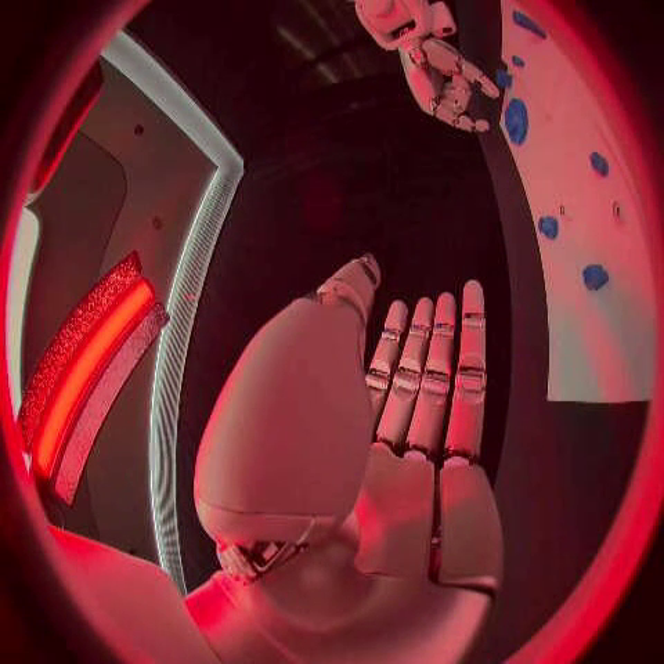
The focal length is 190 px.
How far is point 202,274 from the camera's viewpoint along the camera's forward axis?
1187 millimetres
